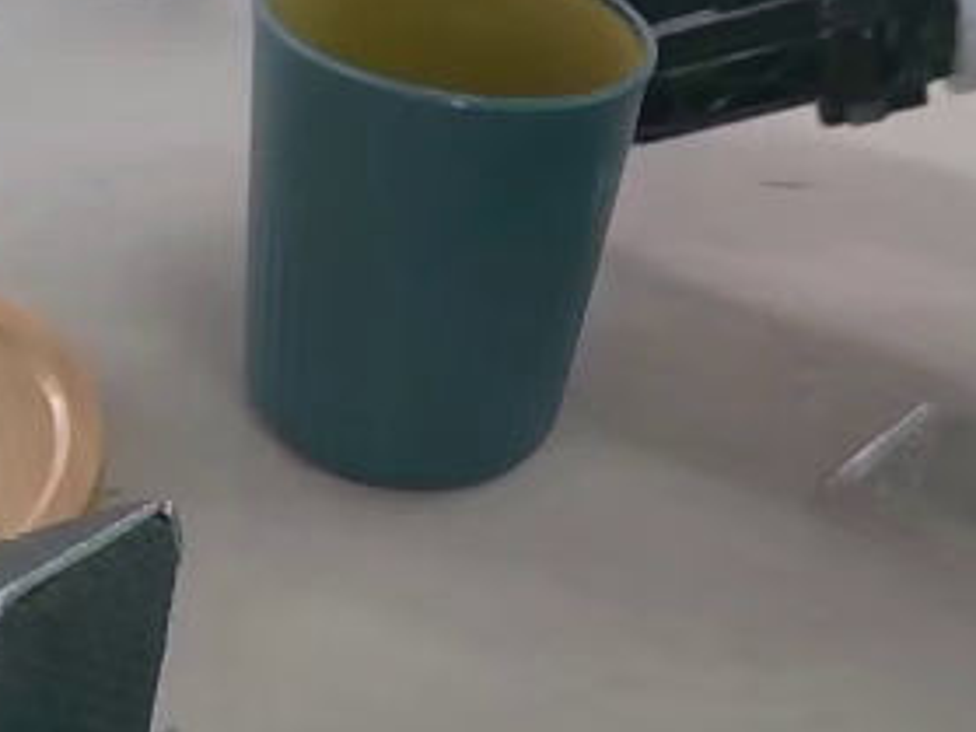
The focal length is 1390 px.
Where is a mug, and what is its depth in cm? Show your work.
Location: (435, 215)
Edges: (250, 209), (610, 219)
Size in pixels = sqrt((610 - 250)^2 + (219 - 209)^2) = 360 px
Physical size ≈ 6.9 cm
Depth = focal length * physical size / size in pixels = 1390 * 6.9 / 360 = 26.6 cm
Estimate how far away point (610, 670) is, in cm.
25.9
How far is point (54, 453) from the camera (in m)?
0.263
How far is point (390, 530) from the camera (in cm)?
27.9
